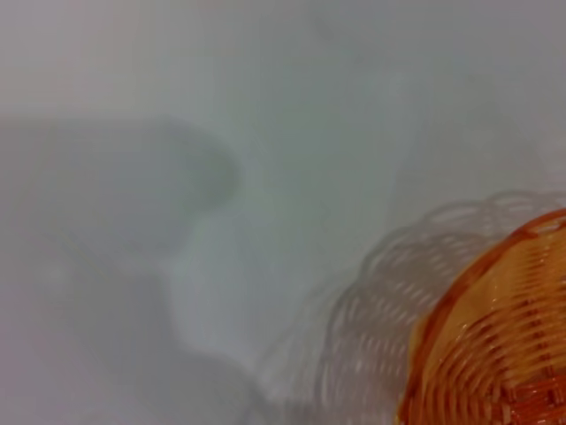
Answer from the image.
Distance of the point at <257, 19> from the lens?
0.223 m
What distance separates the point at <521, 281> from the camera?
0.217 m
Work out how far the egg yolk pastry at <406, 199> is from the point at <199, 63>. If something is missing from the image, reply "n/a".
n/a
